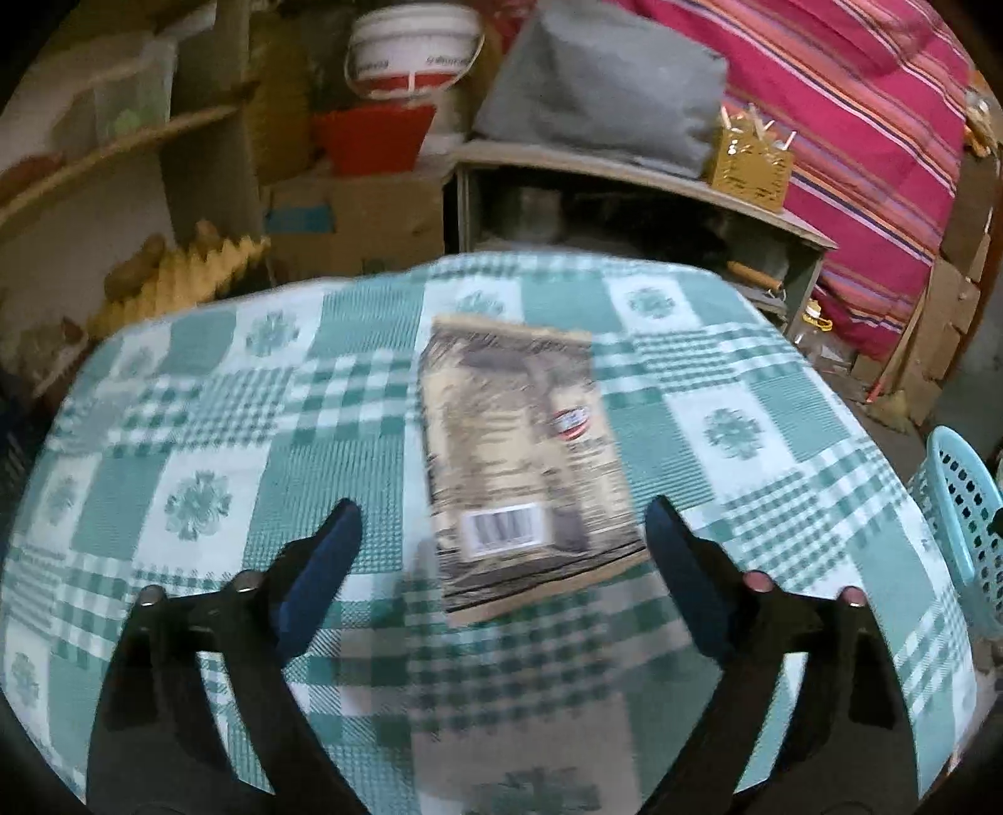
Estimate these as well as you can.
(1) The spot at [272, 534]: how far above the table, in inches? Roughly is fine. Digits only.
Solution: 0
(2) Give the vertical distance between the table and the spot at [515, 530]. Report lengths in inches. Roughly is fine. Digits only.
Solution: 1
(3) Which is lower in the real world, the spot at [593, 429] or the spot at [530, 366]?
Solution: spot at [593, 429]
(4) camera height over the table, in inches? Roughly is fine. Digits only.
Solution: 6
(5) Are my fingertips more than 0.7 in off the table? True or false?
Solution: True
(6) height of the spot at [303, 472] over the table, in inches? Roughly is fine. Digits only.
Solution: 0
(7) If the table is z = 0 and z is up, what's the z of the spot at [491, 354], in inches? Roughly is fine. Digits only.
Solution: 2
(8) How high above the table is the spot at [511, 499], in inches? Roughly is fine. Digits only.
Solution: 1
